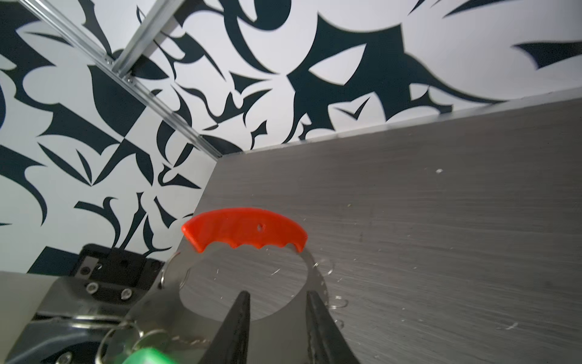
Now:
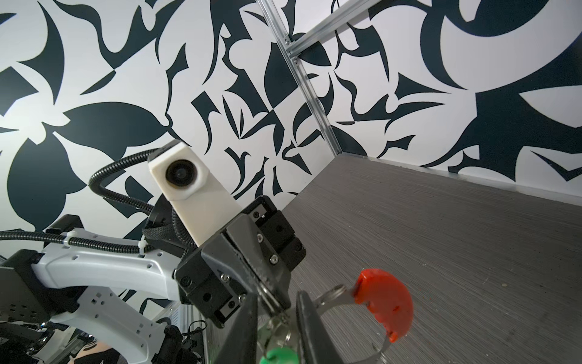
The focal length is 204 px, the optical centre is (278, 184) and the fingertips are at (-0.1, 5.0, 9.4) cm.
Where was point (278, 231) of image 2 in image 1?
[126, 267]
